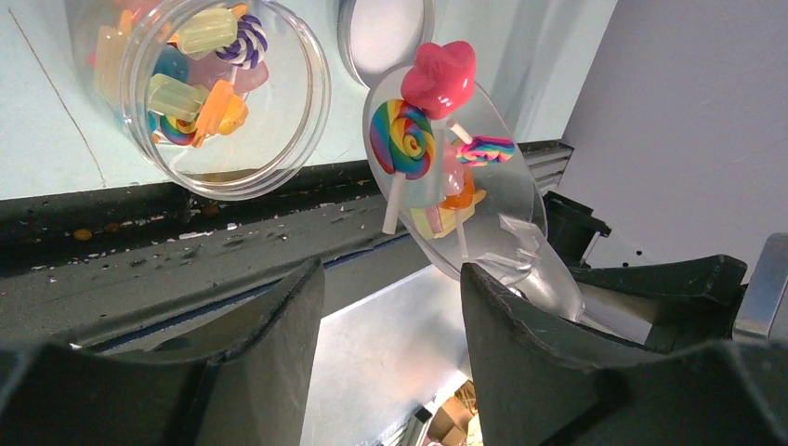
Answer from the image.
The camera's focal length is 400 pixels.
How close are the fingertips to the round jar lid @ (x=386, y=33), distance-wise in cm? Format: JSON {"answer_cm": 19.7}
